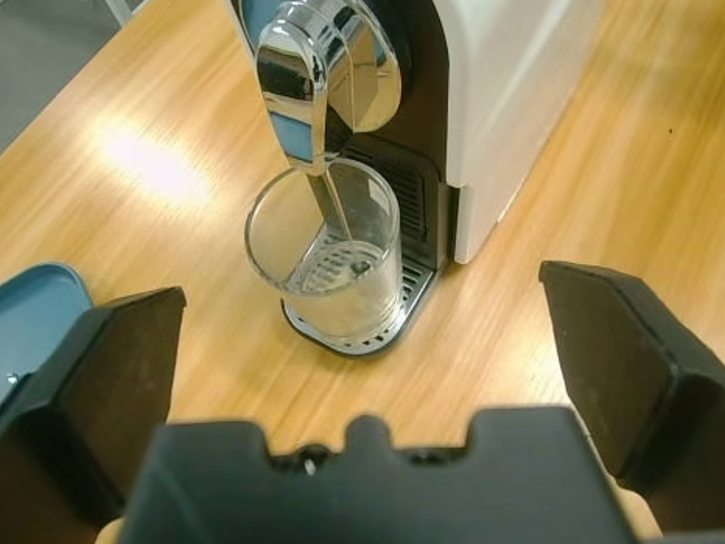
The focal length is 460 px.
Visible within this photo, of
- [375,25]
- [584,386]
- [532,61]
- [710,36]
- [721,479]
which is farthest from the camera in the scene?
[710,36]

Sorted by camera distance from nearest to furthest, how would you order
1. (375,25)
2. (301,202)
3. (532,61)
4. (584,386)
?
(584,386) < (375,25) < (532,61) < (301,202)

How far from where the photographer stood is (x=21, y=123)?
1614mm

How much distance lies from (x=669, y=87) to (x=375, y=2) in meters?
0.312

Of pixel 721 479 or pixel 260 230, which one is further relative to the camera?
pixel 260 230

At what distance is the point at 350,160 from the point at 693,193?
0.243 m

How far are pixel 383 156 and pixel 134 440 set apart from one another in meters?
0.161

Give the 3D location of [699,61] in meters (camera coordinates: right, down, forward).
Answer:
(0.254, -0.158, 0.361)

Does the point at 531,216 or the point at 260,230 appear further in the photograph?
the point at 531,216

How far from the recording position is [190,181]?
38.2 centimetres

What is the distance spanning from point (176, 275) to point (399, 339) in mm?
172

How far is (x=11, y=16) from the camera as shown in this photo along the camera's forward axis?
1921mm

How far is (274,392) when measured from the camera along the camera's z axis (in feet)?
0.954

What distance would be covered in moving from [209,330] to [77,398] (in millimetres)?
251

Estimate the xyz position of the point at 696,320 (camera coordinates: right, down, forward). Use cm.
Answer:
(20.0, 2.9, 27.4)

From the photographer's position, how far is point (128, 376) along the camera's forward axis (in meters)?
0.091

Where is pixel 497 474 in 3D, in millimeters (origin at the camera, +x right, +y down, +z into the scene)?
(15, 22, 49)

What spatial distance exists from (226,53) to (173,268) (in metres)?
0.218

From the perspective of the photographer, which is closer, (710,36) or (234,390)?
(234,390)

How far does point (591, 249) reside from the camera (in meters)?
0.304

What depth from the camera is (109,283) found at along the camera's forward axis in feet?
1.141

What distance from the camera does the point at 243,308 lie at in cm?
32.2

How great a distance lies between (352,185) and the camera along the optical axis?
0.237m
